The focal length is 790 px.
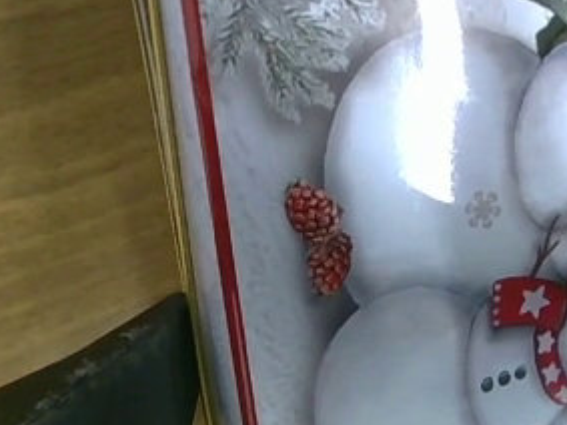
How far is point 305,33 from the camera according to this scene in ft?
0.417

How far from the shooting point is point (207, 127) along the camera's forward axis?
4.91 inches

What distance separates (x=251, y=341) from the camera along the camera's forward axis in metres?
0.131

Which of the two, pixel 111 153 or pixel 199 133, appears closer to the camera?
pixel 199 133

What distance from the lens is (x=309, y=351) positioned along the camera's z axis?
0.135 metres

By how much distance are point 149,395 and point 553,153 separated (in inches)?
3.28

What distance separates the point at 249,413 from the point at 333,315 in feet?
0.070

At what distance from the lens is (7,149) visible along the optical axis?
17.2cm

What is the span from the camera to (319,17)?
127mm

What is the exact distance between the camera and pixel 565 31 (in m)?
0.139

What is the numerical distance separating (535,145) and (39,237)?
0.346 feet

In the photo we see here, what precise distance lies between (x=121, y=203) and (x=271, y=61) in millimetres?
65

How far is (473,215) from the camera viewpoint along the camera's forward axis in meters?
0.141

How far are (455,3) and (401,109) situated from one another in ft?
0.069

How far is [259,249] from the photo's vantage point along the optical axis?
5.10 inches

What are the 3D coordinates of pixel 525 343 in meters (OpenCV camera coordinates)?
(0.047, 0.026, 0.147)

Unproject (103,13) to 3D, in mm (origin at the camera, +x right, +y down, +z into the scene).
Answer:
(-36, -41, 169)

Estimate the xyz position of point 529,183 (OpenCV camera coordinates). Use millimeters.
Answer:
(46, -6, 143)

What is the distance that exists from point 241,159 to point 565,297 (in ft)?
0.230

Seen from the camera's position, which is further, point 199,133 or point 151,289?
point 151,289

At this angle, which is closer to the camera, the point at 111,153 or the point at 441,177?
the point at 441,177
